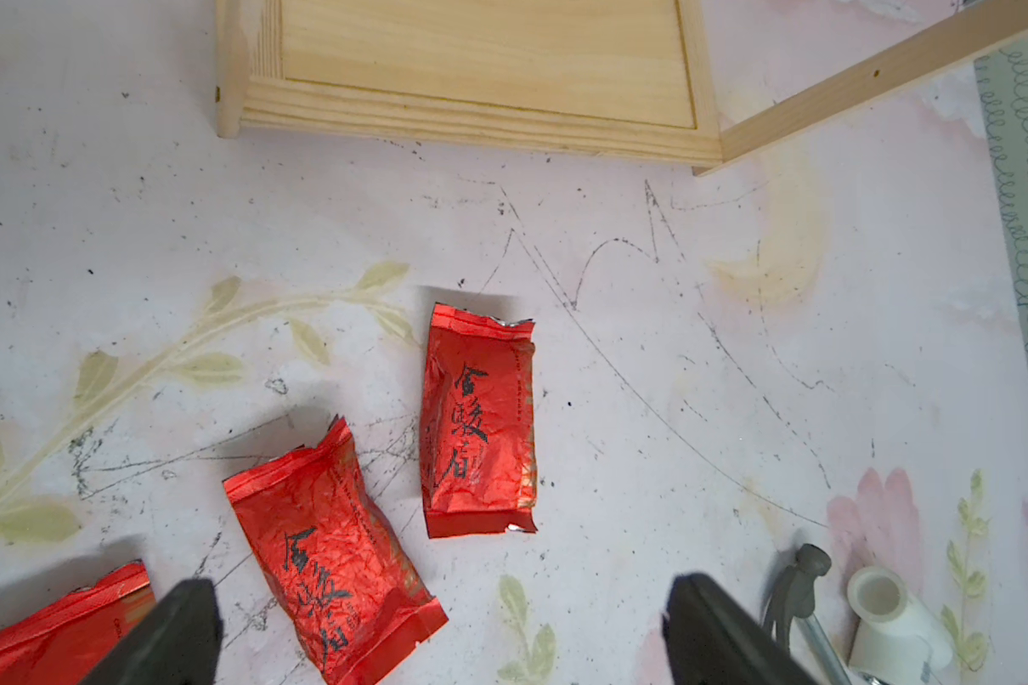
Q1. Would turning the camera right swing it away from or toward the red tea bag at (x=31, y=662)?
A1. Away from.

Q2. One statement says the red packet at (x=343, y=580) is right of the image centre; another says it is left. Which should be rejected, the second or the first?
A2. The first.

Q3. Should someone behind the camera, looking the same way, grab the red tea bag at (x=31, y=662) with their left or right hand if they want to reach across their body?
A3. Right.

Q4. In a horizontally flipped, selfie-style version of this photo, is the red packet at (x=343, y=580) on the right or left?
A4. Right.

